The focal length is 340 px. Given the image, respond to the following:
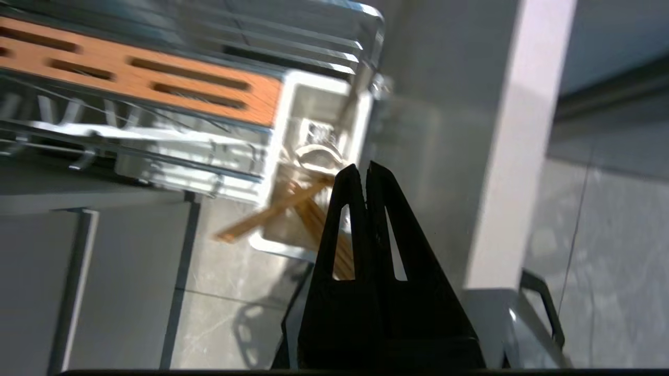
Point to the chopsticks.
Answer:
[269,212]

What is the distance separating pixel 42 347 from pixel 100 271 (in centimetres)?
11.4

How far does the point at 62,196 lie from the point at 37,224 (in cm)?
4.4

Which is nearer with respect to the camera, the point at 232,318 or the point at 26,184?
the point at 26,184

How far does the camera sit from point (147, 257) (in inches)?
25.09

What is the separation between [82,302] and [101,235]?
0.307 feet

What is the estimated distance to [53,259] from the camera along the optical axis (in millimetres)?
409

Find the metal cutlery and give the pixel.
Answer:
(315, 157)

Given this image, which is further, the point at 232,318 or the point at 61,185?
the point at 232,318

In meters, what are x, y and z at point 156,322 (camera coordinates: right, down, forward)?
(-0.385, 0.283, 0.736)

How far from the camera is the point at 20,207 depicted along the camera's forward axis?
1.190 feet

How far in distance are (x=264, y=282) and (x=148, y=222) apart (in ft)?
1.16

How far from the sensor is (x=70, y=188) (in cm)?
44.4

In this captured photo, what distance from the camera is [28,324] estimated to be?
38.5 cm

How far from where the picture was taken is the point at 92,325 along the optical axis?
0.50 m

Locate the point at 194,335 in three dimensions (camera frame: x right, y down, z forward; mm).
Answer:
(-368, 378, 897)

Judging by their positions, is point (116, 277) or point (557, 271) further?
point (557, 271)

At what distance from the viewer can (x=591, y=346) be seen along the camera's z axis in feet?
3.23

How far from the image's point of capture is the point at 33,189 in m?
0.39
